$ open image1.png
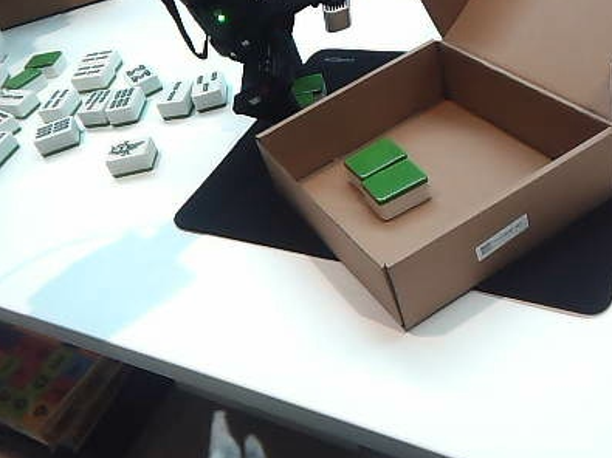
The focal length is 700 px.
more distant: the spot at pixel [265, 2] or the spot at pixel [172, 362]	the spot at pixel [265, 2]
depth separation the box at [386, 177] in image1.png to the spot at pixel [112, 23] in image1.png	46.7 cm
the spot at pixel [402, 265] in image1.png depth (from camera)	42.6 cm
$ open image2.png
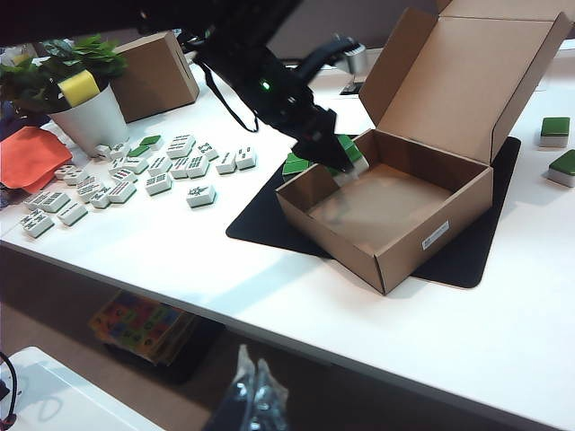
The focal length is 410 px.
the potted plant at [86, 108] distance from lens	92.1 cm
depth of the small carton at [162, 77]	105.9 cm
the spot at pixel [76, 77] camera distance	91.4 cm
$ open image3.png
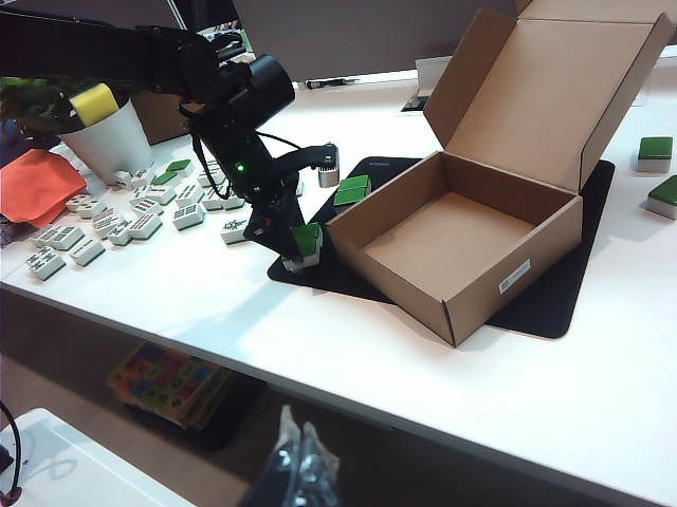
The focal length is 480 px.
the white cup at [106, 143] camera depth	93.7 cm
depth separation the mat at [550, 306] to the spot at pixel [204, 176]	42.4 cm
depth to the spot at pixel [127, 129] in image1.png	77.1 cm
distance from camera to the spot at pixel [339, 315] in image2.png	45.3 cm
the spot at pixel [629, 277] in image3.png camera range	45.8 cm
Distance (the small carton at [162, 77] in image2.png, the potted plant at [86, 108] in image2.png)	21.9 cm
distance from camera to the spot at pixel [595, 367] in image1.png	41.3 cm
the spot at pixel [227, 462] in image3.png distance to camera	125.0 cm
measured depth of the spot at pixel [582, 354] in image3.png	41.2 cm
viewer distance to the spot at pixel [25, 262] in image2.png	208.6 cm
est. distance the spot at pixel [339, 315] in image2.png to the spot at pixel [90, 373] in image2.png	129.4 cm
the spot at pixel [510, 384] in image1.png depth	42.0 cm
